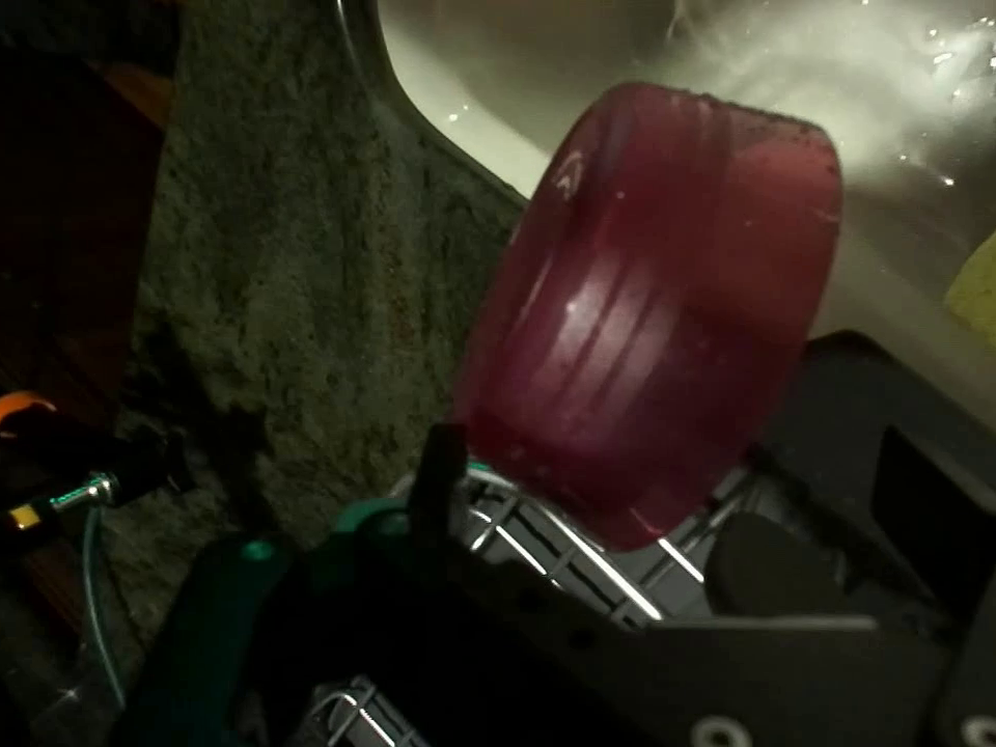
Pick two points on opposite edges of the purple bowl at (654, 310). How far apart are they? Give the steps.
Real size ≈ 9.2 cm
Opposite edges: (559, 507), (740, 107)
Size in the image = √((740 − 559)² + (507 − 107)²) = 439 px
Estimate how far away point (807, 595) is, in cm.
17.8
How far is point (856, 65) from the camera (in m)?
0.304
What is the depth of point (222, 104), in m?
0.400
